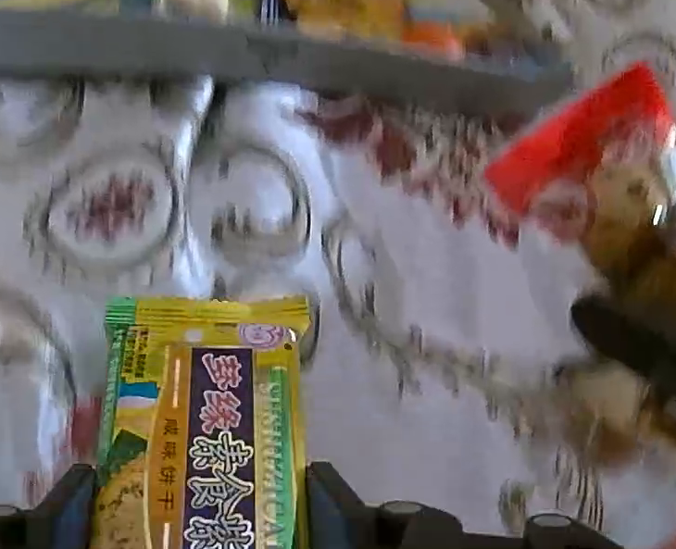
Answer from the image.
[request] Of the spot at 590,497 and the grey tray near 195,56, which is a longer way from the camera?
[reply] That's the grey tray near 195,56.
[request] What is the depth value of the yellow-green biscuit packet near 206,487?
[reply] The depth is 13.8 centimetres.
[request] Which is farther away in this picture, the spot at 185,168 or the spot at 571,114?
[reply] Looks like the spot at 185,168.
